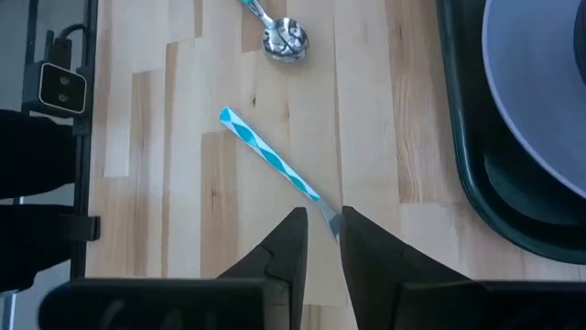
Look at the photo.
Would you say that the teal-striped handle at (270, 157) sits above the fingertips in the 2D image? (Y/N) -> Y
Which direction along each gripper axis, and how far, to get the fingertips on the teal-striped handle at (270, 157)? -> left: 0.031 metres, down: 0.026 metres, forward: 0.145 metres
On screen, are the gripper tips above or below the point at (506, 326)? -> above
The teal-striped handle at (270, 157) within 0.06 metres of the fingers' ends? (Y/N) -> N
